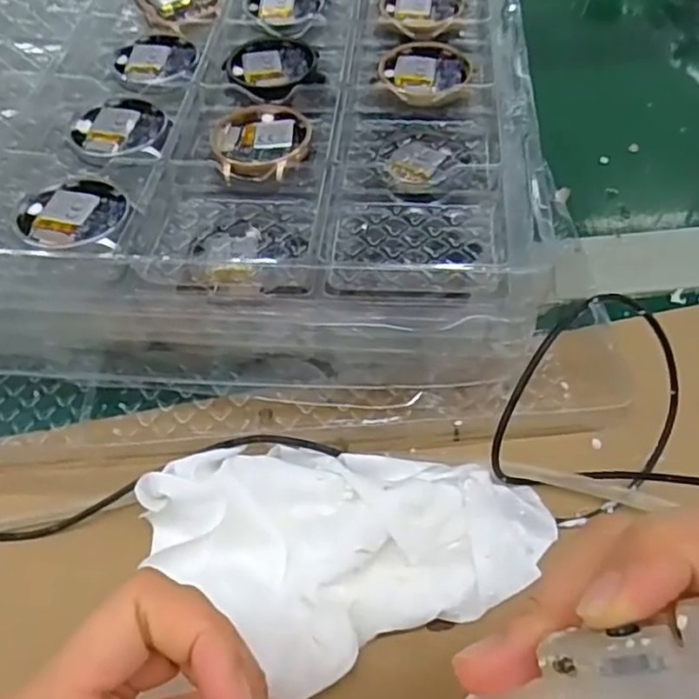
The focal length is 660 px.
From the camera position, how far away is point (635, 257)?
336 millimetres

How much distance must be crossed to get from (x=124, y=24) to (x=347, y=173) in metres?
0.174

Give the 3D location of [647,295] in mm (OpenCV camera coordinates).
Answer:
(148, -27, 327)

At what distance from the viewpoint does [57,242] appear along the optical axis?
254mm

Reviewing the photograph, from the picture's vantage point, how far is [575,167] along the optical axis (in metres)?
0.385

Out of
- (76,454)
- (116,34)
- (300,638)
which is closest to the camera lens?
(300,638)

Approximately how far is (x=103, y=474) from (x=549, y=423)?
0.189 m

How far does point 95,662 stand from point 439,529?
0.405 feet

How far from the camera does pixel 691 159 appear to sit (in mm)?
405

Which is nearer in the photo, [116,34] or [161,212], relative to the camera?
[161,212]

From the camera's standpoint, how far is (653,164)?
39.5 centimetres

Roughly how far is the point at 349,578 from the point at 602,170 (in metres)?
0.286

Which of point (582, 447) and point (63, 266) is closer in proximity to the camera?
point (63, 266)

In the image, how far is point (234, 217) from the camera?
27.2cm

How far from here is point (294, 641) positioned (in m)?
0.210

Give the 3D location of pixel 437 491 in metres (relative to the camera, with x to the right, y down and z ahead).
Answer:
(0.032, 0.052, 0.240)

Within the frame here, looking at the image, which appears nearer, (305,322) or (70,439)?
(305,322)

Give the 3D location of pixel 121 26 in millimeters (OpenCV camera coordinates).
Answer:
(-124, -176, 359)

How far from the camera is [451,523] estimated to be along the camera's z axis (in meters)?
0.239

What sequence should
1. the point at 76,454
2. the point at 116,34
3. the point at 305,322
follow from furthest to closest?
the point at 116,34 → the point at 76,454 → the point at 305,322

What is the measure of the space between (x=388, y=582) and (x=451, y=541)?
0.089ft

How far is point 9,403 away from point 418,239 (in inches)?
7.61

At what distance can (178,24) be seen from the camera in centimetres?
35.0
